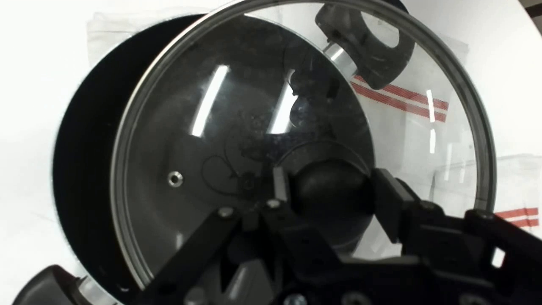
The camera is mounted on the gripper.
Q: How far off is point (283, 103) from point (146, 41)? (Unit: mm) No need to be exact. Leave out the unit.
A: 125
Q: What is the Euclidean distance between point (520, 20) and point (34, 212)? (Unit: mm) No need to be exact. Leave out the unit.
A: 615
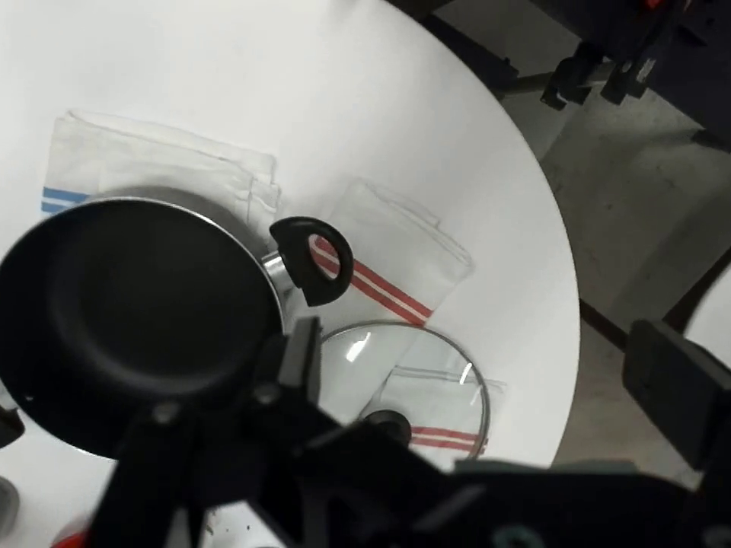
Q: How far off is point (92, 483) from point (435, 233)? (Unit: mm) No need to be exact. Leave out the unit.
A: 481
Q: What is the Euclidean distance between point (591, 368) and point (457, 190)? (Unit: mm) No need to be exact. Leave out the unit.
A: 1368
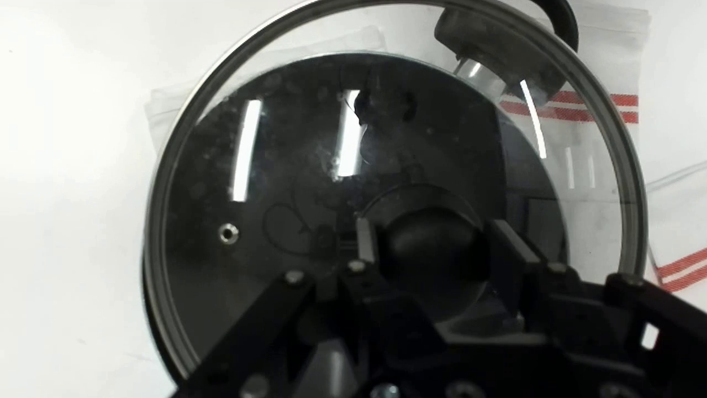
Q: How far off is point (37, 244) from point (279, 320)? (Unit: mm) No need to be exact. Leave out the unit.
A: 337
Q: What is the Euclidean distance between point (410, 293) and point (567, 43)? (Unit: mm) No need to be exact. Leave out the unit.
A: 168
